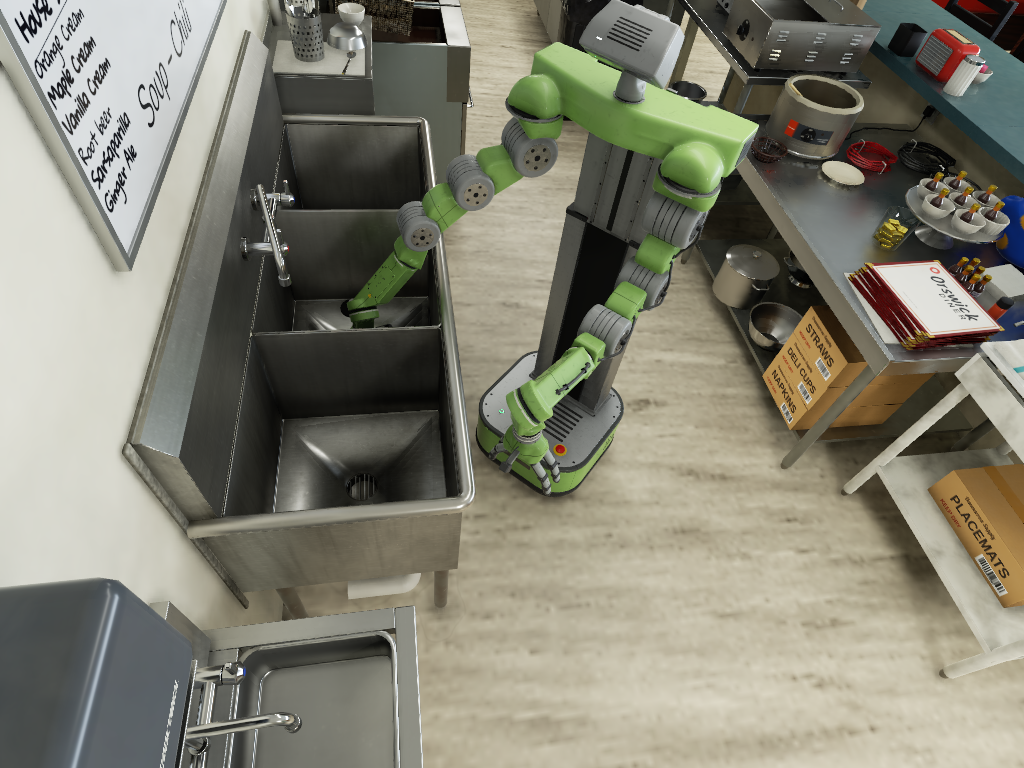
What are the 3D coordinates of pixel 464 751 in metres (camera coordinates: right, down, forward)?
(-0.136, 1.050, 1.676)

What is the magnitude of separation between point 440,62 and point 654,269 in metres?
1.80

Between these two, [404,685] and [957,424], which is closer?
[404,685]

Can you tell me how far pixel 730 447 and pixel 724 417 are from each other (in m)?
0.15

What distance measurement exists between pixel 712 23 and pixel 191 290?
9.131 ft

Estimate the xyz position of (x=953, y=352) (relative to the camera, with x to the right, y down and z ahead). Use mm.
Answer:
(1358, -97, 1805)

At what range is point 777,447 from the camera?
8.070 ft

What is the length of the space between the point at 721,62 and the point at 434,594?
489.9 cm

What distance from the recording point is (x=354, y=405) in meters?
1.71

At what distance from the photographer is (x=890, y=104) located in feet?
9.39

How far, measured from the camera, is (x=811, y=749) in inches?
69.75

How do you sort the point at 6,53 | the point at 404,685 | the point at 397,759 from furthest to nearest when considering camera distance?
the point at 404,685 > the point at 397,759 > the point at 6,53

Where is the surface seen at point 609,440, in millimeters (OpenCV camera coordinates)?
(368, 213, 2215)

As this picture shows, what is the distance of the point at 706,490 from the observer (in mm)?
2295

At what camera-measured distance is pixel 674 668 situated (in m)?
1.87

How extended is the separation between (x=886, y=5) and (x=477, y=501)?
3.22m

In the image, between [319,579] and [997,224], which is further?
[997,224]

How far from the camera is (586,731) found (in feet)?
5.71

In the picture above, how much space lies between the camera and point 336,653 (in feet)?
4.02

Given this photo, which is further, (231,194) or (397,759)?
(231,194)

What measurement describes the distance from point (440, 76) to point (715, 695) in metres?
2.64

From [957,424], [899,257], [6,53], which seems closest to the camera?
[6,53]

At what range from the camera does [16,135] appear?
68.2 centimetres
